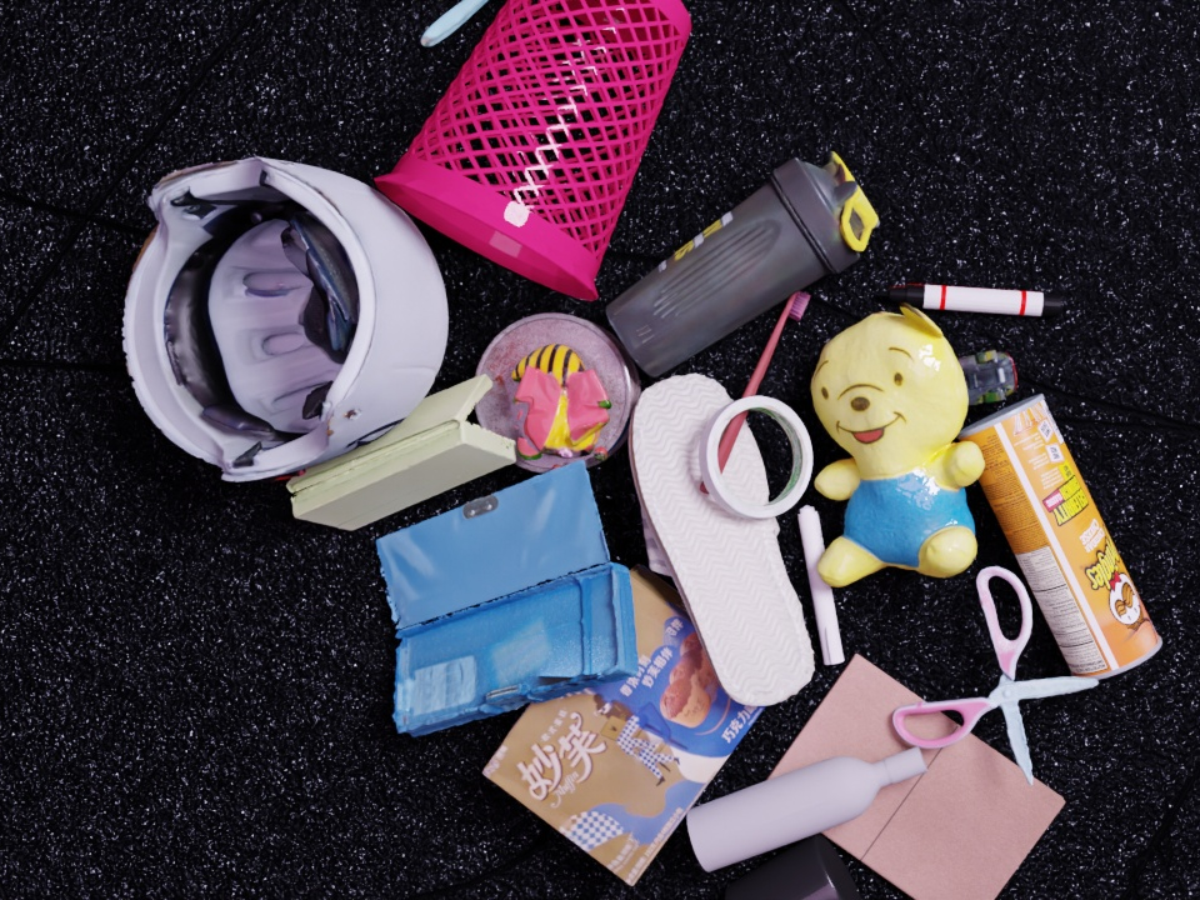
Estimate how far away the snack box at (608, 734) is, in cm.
94.0
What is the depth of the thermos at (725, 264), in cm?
91.0
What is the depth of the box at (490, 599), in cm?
92.6
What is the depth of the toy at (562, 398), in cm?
90.3
